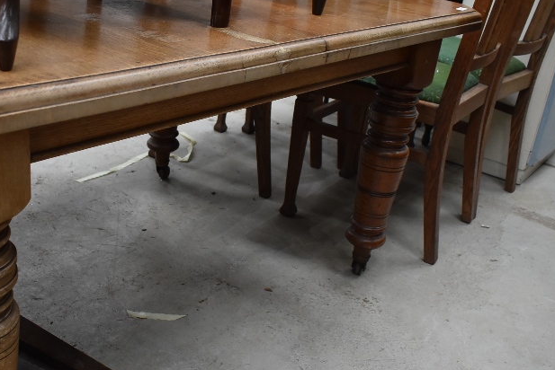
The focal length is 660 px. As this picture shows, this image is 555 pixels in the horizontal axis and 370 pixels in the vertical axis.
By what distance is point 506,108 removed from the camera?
2.60 meters

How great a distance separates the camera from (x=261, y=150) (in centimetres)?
227

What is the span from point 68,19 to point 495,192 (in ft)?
6.69

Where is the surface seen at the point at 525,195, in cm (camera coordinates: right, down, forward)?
(97, 4, 269)

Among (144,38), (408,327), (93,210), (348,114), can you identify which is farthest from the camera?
(348,114)

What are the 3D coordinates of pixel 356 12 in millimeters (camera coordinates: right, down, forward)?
(172, -381, 1479)

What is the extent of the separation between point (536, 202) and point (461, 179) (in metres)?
0.30

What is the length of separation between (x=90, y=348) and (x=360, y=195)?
822 millimetres

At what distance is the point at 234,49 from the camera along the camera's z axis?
1.01m

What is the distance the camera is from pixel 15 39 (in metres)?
0.76

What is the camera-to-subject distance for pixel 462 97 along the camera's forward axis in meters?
2.00

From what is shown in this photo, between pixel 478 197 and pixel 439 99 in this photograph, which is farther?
pixel 478 197

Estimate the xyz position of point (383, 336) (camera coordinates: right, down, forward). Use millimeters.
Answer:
(265, 382, 1683)

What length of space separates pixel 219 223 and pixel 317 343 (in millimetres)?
631

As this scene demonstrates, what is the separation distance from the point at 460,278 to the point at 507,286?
14cm

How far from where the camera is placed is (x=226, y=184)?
2392mm

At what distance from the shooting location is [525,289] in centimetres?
201

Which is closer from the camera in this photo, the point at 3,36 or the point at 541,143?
the point at 3,36

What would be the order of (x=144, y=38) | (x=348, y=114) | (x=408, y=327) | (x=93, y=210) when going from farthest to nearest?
(x=348, y=114) > (x=93, y=210) > (x=408, y=327) > (x=144, y=38)

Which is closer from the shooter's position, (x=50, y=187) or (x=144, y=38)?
(x=144, y=38)

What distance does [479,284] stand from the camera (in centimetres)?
200

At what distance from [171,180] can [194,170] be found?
5.5 inches

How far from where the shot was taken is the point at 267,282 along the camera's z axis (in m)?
1.83
